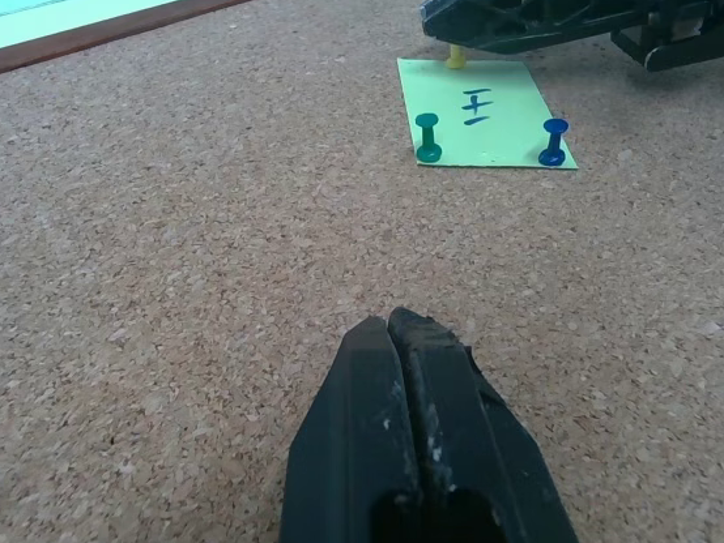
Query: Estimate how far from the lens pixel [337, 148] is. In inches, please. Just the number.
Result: 6.5
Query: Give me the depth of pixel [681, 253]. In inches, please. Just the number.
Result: 5.3
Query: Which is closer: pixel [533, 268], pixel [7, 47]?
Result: pixel [533, 268]
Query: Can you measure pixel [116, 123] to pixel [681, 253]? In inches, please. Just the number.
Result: 6.9
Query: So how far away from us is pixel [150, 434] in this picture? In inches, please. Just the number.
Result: 3.8
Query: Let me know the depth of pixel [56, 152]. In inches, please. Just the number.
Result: 6.3
